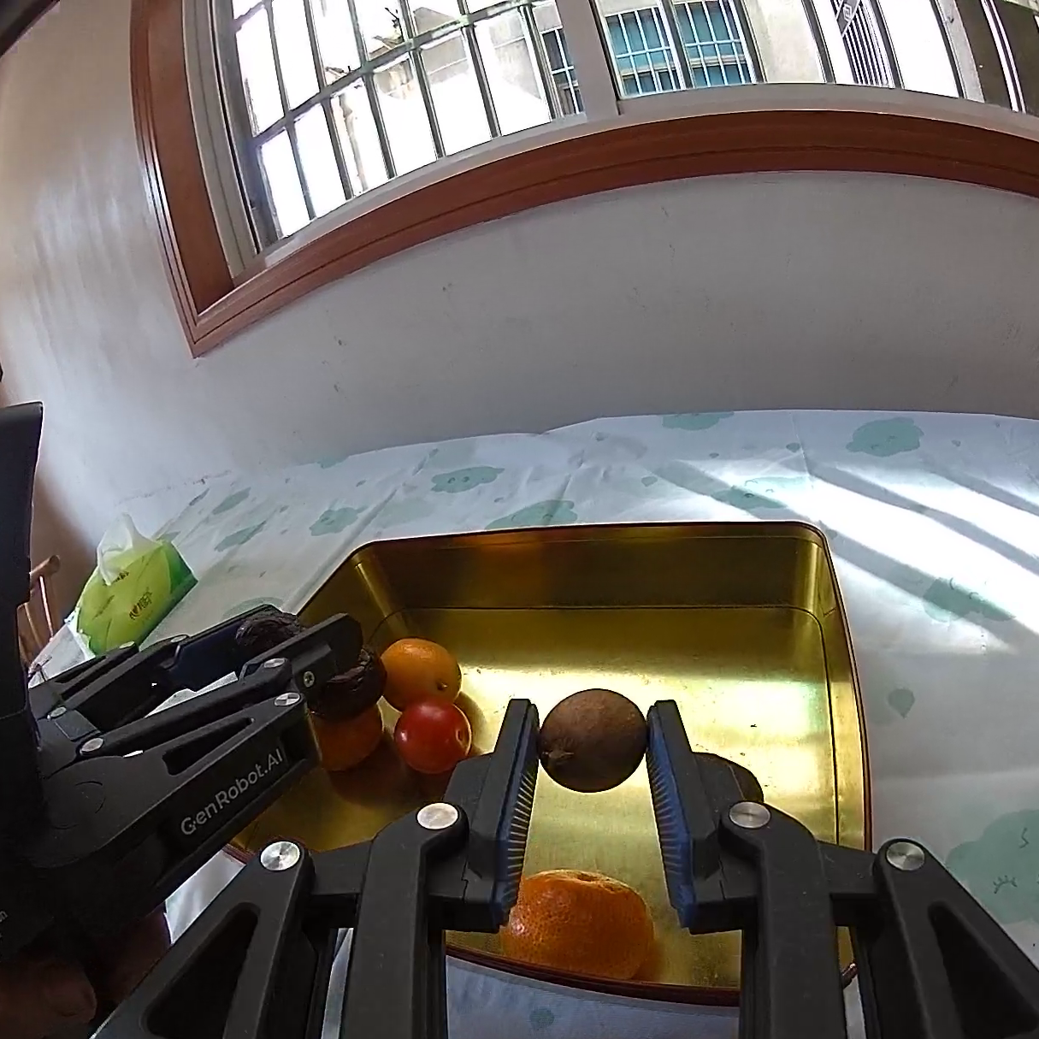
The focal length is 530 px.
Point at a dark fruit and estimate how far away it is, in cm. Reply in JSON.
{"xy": [355, 681], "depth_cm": 19.0}
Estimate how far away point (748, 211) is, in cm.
40.0
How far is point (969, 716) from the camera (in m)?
0.164
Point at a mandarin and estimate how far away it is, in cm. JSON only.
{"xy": [579, 924], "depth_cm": 11.0}
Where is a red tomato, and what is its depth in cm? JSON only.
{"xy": [433, 736], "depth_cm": 18.9}
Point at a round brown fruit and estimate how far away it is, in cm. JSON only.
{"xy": [594, 740], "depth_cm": 11.0}
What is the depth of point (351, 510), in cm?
43.7
